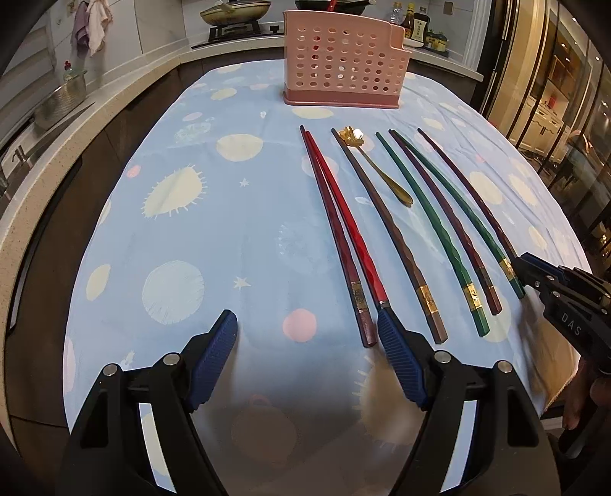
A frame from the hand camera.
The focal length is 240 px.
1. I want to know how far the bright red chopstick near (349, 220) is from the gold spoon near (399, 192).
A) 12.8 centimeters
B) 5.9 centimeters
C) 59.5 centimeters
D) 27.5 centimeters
B
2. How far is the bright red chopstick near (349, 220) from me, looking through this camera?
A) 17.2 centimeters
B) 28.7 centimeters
A
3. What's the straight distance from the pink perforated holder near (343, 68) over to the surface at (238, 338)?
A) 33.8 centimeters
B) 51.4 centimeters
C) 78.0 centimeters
A
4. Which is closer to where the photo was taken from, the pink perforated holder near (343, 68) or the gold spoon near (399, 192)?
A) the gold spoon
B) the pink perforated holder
A
